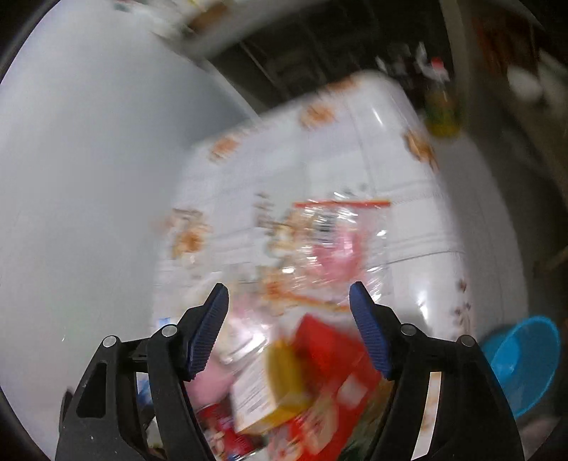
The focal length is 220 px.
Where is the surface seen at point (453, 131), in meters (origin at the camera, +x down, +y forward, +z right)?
(-0.426, 0.647, 0.690)

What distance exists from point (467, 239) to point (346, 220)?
0.58 meters

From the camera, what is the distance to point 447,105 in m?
0.55

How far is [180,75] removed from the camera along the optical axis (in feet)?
1.99

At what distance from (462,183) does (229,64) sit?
3.853ft

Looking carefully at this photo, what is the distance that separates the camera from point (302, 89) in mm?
1216

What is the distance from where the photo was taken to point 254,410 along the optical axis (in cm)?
21.7

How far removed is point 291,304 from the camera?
0.866ft

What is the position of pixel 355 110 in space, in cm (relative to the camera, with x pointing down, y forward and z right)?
(-23.4, 35.5, 12.6)

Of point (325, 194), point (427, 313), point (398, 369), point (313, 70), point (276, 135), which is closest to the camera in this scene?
point (398, 369)

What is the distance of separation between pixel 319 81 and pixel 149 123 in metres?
1.07

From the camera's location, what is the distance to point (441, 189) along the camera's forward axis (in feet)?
0.81

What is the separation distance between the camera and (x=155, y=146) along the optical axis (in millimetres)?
531

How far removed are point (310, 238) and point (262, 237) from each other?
3.26 inches

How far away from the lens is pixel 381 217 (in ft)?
0.82

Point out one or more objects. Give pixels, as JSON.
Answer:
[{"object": "blue basin", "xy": [522, 362]}]

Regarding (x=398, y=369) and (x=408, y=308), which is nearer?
(x=398, y=369)

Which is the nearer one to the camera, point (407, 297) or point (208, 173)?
point (407, 297)
